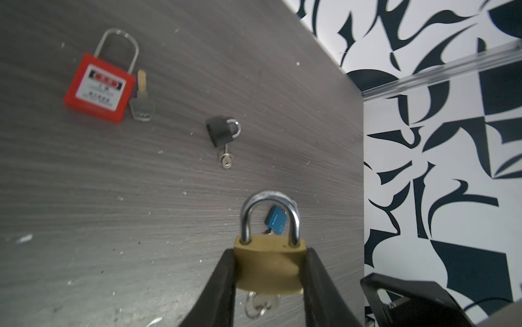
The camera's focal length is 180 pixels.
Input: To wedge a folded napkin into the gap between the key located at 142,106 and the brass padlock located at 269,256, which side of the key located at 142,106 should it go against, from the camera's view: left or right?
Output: right
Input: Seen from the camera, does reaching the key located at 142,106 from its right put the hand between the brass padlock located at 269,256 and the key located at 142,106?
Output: yes
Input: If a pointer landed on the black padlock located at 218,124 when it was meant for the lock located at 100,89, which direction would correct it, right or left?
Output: left
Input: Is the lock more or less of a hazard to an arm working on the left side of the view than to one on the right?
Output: more
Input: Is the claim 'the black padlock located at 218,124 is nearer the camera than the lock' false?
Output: yes
